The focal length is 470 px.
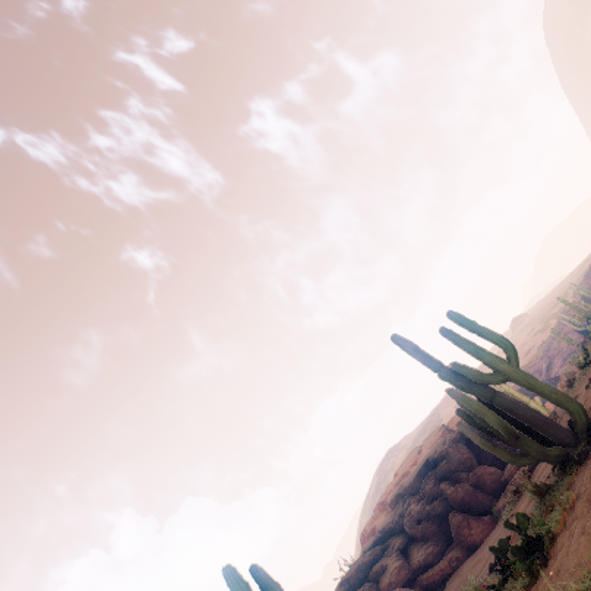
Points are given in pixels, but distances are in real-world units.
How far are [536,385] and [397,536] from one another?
48.4ft

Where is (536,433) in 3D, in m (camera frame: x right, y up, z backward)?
(4.49, -2.51, -8.37)

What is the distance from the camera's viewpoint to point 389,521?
20.9 metres

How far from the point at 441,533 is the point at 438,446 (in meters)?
3.39

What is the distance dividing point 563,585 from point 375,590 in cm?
1632

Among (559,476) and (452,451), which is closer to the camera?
(559,476)

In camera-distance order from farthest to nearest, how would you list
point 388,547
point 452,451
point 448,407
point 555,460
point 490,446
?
1. point 448,407
2. point 388,547
3. point 452,451
4. point 490,446
5. point 555,460

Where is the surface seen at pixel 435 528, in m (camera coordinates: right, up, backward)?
(5.53, -8.85, -18.04)

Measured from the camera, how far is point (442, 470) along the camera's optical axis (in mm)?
18934

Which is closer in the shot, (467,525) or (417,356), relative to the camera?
(417,356)

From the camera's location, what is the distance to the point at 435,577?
642 inches

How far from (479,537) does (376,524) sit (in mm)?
7539

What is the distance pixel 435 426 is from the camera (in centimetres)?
7764

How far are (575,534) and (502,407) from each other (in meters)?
3.89

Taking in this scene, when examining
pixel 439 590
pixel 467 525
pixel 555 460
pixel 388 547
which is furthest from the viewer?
pixel 388 547

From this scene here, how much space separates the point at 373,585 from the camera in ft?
59.6

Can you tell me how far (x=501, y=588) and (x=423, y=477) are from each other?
13406mm

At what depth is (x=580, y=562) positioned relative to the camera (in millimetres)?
4065

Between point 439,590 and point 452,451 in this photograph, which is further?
point 452,451

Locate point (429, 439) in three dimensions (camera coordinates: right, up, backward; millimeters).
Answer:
(7250, -7462, -24440)

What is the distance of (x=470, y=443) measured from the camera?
19.0 meters

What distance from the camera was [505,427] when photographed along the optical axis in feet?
25.0

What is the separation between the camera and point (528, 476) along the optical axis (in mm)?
14429
